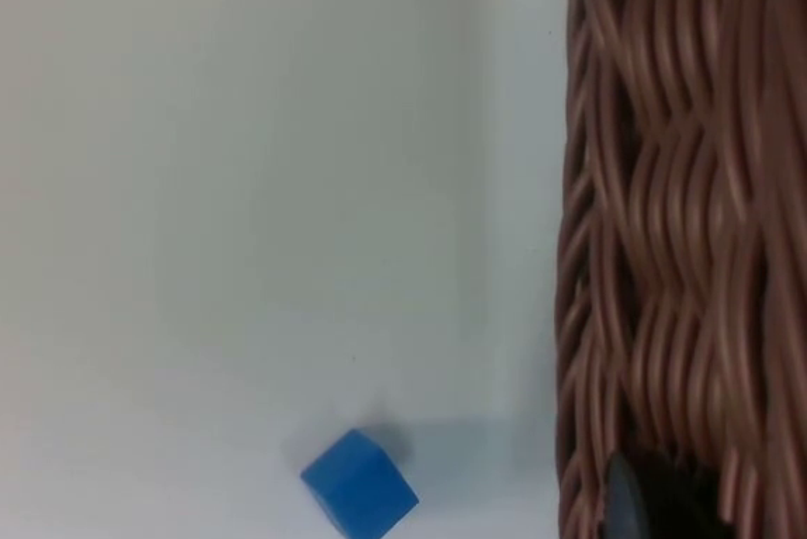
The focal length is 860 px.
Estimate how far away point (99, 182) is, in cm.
30.8
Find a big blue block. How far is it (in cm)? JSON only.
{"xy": [359, 487], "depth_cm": 32.7}
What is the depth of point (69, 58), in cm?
30.2
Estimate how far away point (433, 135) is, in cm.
35.7
